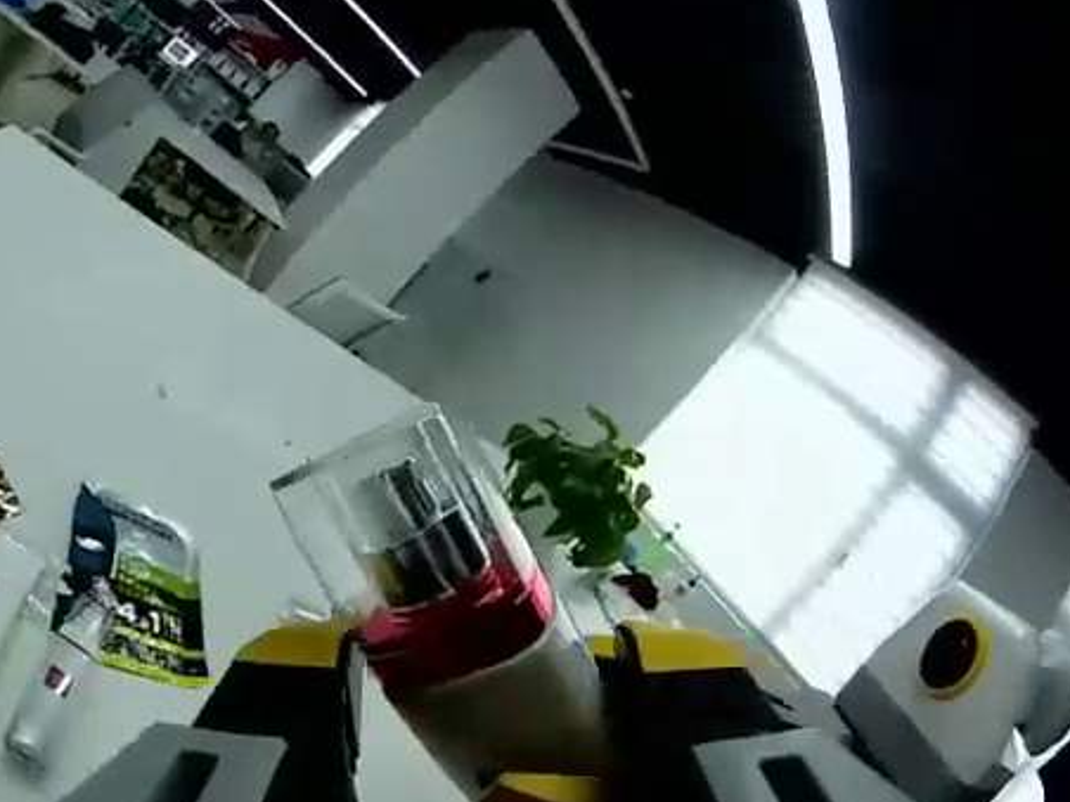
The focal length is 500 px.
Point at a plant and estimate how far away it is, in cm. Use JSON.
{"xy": [592, 495], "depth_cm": 101.8}
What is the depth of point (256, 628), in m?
0.348
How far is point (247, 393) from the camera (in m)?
0.655
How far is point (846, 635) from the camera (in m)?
1.704
